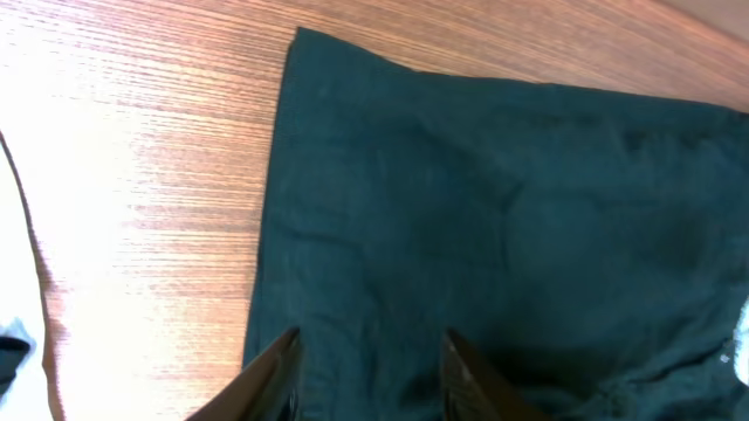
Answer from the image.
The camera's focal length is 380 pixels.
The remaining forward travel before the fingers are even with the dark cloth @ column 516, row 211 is 8.0 in.
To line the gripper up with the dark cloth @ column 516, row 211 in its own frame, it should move 4.5 in right and 2.4 in down.
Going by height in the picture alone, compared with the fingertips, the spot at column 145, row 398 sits lower.
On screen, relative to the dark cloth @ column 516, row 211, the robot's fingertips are lower.
